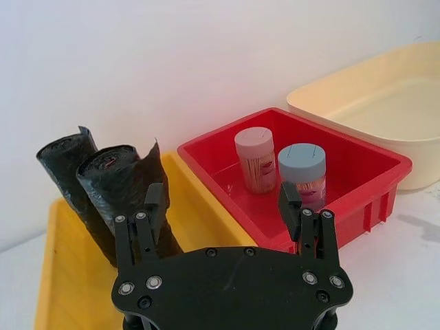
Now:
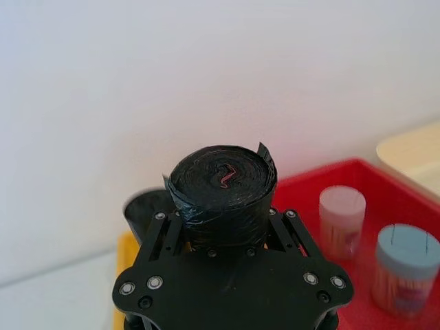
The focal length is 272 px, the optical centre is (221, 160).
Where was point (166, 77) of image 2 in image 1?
[89, 58]
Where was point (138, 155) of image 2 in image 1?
hidden
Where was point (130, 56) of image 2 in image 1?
[51, 40]
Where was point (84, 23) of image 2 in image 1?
out of view
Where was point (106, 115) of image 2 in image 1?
[35, 98]
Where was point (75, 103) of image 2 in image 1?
[1, 88]
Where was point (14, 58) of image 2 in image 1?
out of view
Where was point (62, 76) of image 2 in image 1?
out of view
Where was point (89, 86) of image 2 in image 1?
[13, 71]
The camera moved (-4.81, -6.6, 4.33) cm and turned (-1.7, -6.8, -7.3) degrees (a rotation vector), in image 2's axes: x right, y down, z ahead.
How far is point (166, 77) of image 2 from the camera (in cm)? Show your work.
In image 1: (89, 58)
Lens distortion: small
With the camera's turn undone = (89, 58) rotated by (1.7, 6.8, 7.3) degrees = (139, 40)
Parallax in y = 40 - 77 = -37 px
Pixels from centre = 40 - 160 = -120 px
Depth = (focal length * move down - pixels from centre * move ahead) / parallax = (272 * (-6.6) - (-120) * 4.33) / (-37) = (-1795.2 - (-519.6)) / (-37) = -1275.6 / (-37) = 34.5 cm
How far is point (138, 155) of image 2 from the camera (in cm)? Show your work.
In image 1: hidden, so can't triangulate
Depth: about 37.8 cm
